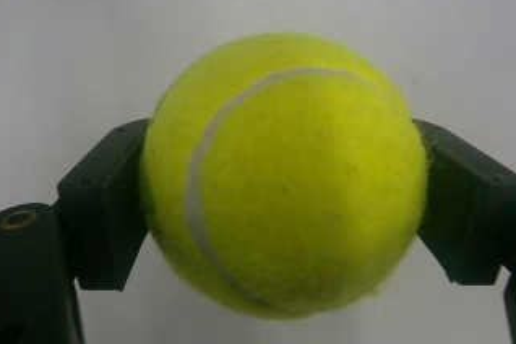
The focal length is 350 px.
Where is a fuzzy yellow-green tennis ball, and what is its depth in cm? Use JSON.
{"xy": [284, 163], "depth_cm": 6.6}
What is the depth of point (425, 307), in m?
0.165
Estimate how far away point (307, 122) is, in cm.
6.7
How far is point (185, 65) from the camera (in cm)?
18.5
